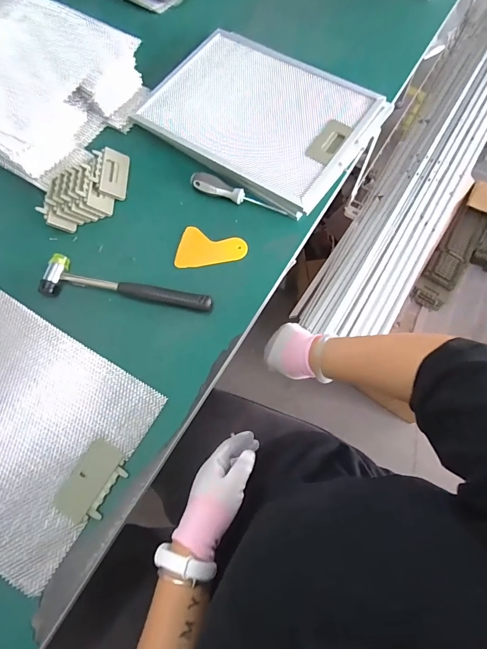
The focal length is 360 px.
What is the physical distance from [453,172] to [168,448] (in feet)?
2.55

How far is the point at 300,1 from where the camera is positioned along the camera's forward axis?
0.72 meters

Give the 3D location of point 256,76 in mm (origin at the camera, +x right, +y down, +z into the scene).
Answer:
(23, -423, 611)

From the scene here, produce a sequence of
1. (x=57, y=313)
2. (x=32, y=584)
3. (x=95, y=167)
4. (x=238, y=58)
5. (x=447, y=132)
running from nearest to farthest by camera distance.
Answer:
(x=32, y=584) → (x=57, y=313) → (x=95, y=167) → (x=238, y=58) → (x=447, y=132)

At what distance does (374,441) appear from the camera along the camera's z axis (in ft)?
3.25

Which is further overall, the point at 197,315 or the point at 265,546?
the point at 197,315

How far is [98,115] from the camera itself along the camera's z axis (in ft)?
1.97

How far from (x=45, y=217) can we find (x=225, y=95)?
0.36 m

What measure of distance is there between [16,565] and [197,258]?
43.0 centimetres

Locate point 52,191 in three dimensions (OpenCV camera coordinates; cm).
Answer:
(-28.5, -19.8, 53.4)

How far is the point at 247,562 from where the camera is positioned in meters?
0.30

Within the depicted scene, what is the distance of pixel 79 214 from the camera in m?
0.55

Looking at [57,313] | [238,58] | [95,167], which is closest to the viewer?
[57,313]

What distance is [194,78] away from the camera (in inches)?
24.43

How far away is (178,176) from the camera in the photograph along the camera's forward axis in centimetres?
58.5

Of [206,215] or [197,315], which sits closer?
[197,315]

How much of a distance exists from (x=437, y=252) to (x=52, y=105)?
0.93 metres

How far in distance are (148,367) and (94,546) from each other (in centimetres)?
21.3

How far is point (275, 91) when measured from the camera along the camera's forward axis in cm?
59.9

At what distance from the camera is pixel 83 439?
0.45m

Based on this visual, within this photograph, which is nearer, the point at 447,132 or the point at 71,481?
the point at 71,481

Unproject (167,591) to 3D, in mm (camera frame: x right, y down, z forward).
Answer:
(-82, 287, 384)

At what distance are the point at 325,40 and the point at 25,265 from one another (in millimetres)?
676
